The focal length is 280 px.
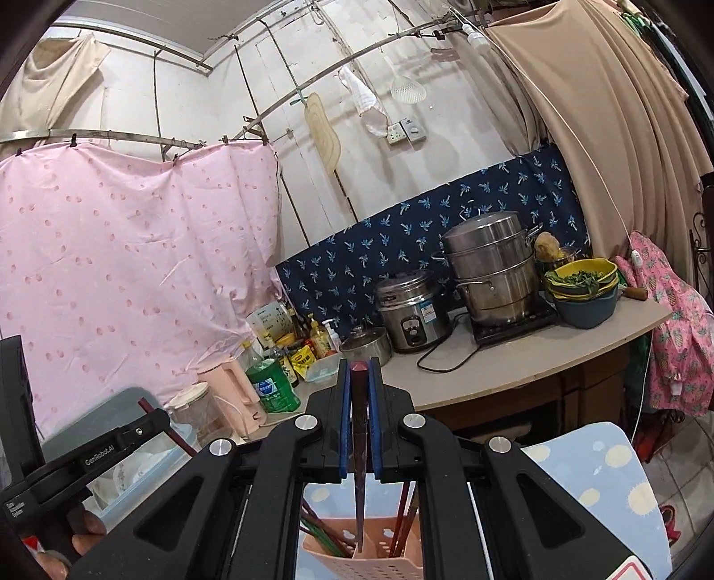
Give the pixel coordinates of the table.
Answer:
(602, 473)

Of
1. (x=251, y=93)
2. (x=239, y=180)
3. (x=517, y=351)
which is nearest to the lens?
(x=517, y=351)

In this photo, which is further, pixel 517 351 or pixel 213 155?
pixel 213 155

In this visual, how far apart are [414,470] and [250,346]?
1141 mm

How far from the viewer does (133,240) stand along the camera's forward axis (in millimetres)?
658

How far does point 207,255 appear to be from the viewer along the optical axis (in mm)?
1016

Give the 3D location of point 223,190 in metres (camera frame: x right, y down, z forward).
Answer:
(-0.604, -0.487, 1.060)

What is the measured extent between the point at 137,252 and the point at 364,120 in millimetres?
960

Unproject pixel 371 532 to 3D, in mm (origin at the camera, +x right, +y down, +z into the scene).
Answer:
(16, 300, 264)

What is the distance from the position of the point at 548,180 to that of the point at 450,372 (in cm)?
83.8

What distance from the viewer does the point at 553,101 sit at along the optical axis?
2.121ft

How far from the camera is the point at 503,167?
3.030 feet

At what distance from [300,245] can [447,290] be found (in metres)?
0.766

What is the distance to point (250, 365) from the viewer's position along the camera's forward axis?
41.47 inches

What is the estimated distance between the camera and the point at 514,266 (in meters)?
0.699

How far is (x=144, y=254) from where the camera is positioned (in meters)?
0.699

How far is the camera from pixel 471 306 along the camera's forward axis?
82.7 centimetres
